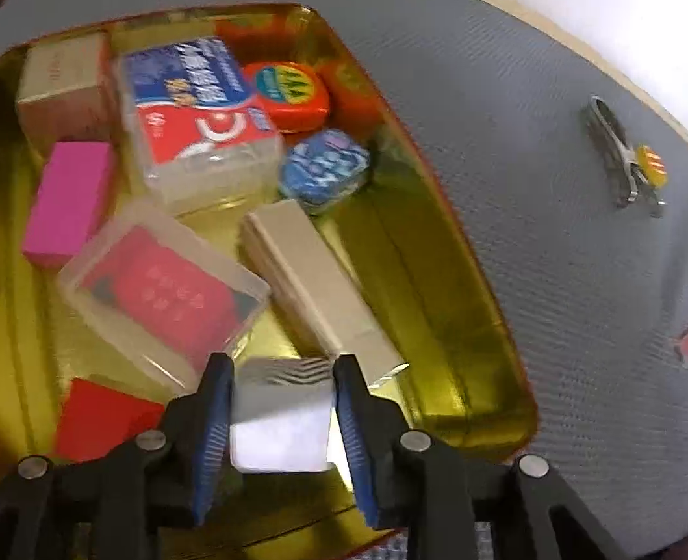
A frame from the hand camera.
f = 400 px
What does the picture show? A robot gripper is at a small white block in a gold tin full of little boxes and blocks.
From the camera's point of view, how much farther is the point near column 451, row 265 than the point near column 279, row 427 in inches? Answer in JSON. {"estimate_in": 2.2}
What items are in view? Gold tin, small boxes, colored blocks, metal clip, gripper
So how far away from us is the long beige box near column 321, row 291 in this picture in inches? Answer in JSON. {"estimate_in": 6.3}
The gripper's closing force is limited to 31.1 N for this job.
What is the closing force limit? The closing force limit is 31.1 N.
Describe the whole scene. A black two-fingered gripper is positioned around a small white block over a shiny gold tin. The tin holds several small boxes and blocks in pink, red, beige and blue, some of them in clear plastic. Outside it, a metal clip with a yellow and red decoration lies on a grey textured surface.
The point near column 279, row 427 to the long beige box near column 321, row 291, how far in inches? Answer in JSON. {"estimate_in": 2.6}
